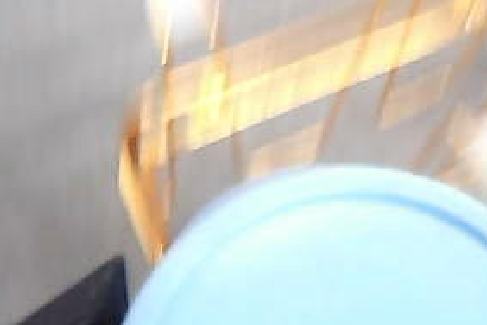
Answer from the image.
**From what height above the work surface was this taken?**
About 383 mm.

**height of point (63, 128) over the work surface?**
About 0 mm.

